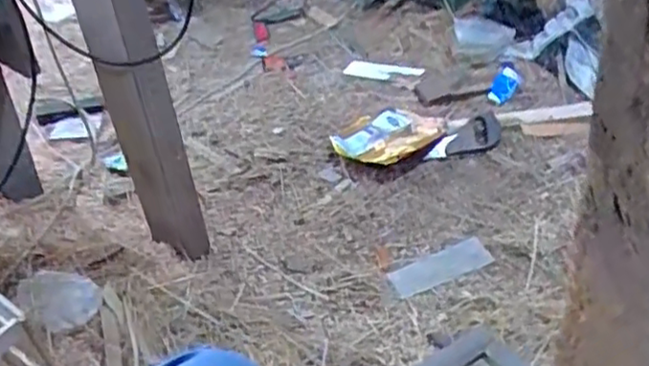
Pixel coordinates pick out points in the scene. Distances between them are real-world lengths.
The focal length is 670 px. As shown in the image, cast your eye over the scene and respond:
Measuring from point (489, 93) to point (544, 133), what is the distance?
0.653 feet

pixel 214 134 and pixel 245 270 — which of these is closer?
pixel 245 270

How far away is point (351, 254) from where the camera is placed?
4.511 ft

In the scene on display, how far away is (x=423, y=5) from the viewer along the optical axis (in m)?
2.168

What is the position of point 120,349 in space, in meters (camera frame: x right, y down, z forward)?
(-0.340, 0.276, 1.111)

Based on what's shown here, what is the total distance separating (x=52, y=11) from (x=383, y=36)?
101.5cm

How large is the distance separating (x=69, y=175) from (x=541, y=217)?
42.15 inches

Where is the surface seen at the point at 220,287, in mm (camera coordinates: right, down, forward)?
(-193, 195, 1241)

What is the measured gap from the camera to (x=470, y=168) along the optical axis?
64.11 inches

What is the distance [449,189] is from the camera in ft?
5.112

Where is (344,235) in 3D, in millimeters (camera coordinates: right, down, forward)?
(42, 112, 1430)

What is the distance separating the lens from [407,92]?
1.861m

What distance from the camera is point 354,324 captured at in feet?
3.944

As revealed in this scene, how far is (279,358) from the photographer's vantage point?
1.117 m

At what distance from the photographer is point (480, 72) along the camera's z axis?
189.7 centimetres

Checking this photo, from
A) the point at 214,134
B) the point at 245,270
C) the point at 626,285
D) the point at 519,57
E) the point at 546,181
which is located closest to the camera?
the point at 626,285

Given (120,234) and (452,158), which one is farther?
(452,158)

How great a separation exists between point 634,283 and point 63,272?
102.9 cm

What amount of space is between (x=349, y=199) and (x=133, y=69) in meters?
0.631

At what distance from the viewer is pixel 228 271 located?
1.296 metres

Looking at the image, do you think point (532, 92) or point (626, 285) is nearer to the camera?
point (626, 285)

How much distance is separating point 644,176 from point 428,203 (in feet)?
3.374

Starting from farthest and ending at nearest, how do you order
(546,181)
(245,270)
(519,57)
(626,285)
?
(519,57) > (546,181) > (245,270) > (626,285)
